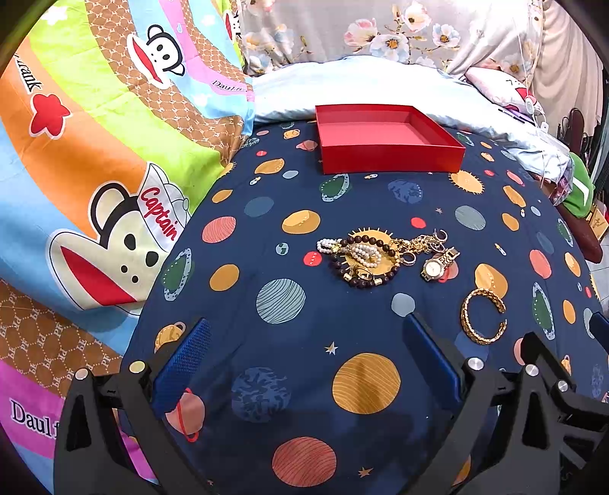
line length the point at 211,169 to the point at 339,229 (meters):
0.26
the point at 193,417 distance from viewpoint (meters):
0.14
depth at the point at 304,413 (meters):
0.15
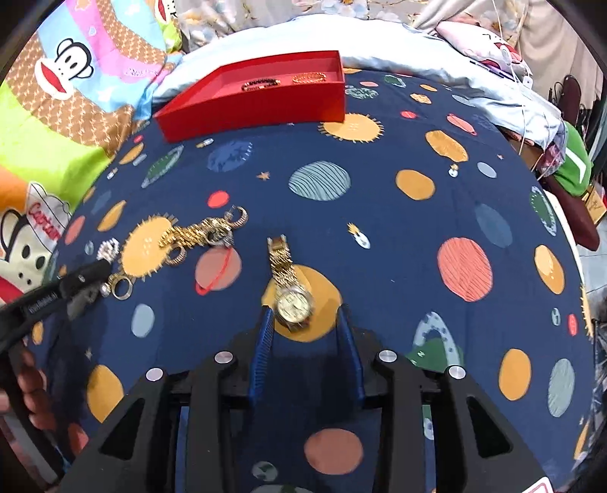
line length the point at 441,175 to the point at 106,303 (meters):
0.32
the point at 106,303 distance from viewpoint (meters):
0.15
depth at the point at 262,96 (meters):
0.21
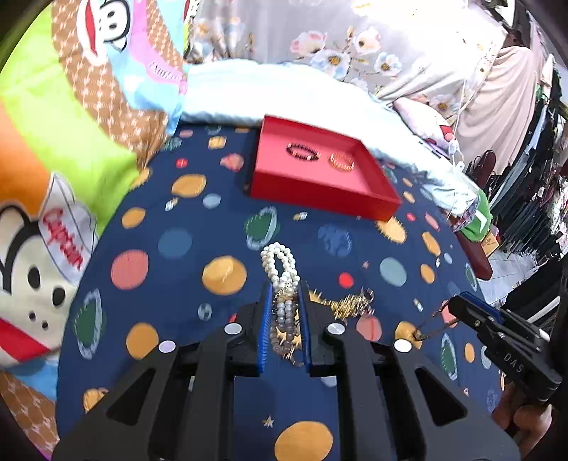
line length the point at 250,68 to the point at 336,219 (meters):
0.96
the point at 336,219 distance from viewpoint (meters):
0.33
depth at the point at 250,68 (meters):
0.84
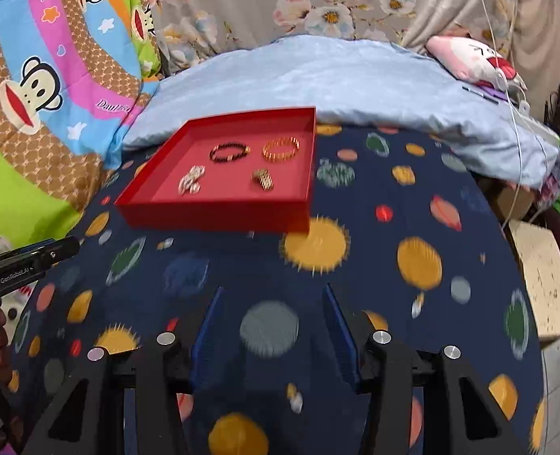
line length the point at 262,356 to the point at 170,197 (meters):
0.26
the point at 172,170 distance from viewpoint (meters):
0.38
depth at the point at 170,197 (meters):
0.33
